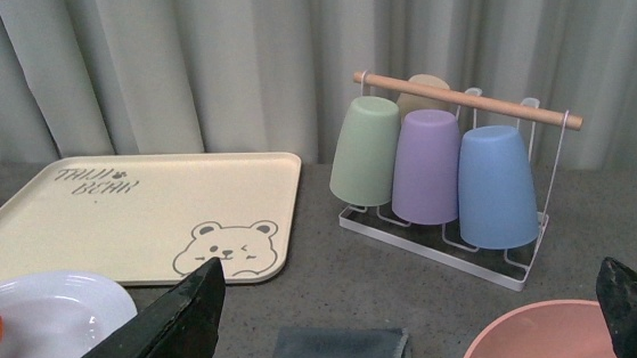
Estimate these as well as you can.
1. Give the vertical distance between the gripper's pointing direction and the pink bowl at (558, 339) in the hand-mounted camera view. In inches, please.
I'd say 8.3 inches down.
2. Align with the pink bowl: left or right?
From what I can see, right.
3. How far past the fingertips, in the pointing direction, is the pink bowl? In inches, please.
Estimated 6.0 inches.
